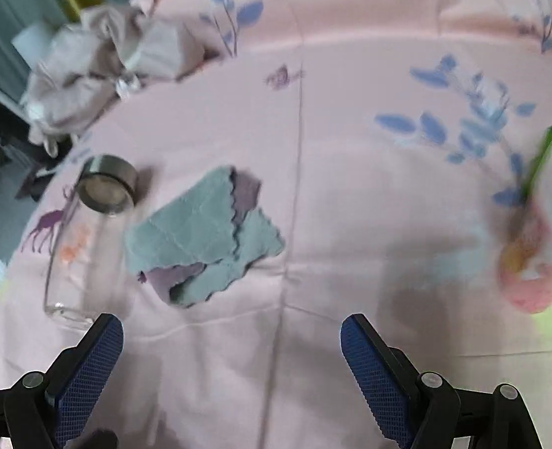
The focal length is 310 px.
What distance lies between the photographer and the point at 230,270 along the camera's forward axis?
22.5 cm

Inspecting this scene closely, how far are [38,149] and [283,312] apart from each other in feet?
4.377

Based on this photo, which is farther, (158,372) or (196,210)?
(196,210)

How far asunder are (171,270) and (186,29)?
0.397m

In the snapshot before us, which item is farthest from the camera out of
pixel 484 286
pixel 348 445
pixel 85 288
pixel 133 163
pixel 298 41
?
pixel 298 41

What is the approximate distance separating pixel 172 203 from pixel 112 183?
0.075 metres

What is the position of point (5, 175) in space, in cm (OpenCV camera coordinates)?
(-183.8, -36.1, 147.6)

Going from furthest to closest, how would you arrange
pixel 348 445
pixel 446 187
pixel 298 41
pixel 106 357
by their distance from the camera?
pixel 298 41, pixel 446 187, pixel 348 445, pixel 106 357

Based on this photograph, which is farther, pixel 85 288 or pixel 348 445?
pixel 85 288

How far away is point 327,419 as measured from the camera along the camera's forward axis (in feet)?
0.502

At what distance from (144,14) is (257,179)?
400 mm

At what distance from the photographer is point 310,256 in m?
0.219

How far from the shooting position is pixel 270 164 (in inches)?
11.08

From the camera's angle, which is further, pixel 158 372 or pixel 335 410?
pixel 158 372

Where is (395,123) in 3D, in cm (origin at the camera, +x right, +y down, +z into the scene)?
(12.0, -9.8, 27.6)

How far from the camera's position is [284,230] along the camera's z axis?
0.778 feet

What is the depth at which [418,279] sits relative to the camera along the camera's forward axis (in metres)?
0.190

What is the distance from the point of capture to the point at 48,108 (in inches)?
14.99

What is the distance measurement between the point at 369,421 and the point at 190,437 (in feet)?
0.375

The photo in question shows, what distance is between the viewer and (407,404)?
6.5cm

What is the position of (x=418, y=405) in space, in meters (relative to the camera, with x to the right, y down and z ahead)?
(0.040, 0.047, 0.065)

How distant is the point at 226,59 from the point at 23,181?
5.295ft

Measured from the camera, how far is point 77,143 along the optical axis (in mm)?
418
